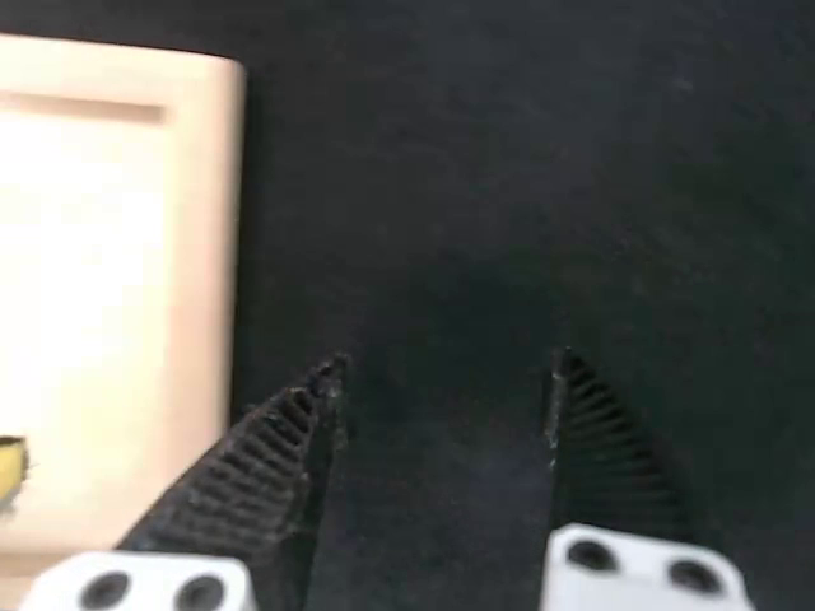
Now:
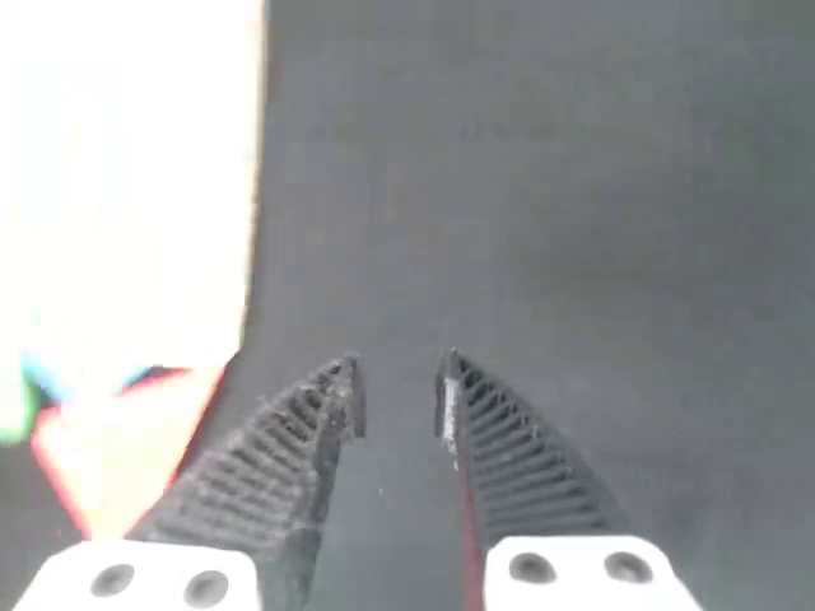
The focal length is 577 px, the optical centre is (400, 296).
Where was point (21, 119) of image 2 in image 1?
out of view
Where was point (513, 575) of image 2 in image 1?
on the gripper
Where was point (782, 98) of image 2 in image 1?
out of view
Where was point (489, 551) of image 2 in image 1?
on the gripper
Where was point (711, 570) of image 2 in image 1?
out of view
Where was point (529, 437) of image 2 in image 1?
on the gripper
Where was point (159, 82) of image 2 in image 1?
out of view
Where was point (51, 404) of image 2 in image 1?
out of view
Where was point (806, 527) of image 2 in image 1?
out of view
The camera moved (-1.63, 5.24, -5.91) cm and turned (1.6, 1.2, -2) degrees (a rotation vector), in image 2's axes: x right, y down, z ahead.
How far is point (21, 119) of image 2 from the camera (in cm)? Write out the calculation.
Same point in image 1: out of view, so can't triangulate
Estimated depth ≈ 17.3 cm
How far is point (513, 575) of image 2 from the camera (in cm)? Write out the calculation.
Same point in image 1: it moves with the camera, so can't triangulate
Estimated depth ≈ 7.4 cm
